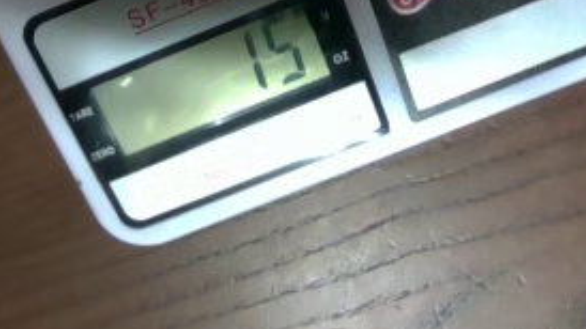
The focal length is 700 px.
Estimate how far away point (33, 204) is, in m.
0.182
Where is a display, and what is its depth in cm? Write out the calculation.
Position in the image: (261, 60)
Edges: (109, 124), (316, 38)
Apparent size = √((316 − 109)² + (124 − 38)²) = 224 px
Actual size ≈ 5.1 cm
Depth = focal length × actual size / apparent size = 700 × 5.1 / 224 = 15.9 cm
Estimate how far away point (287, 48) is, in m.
0.156
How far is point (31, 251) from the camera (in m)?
0.185
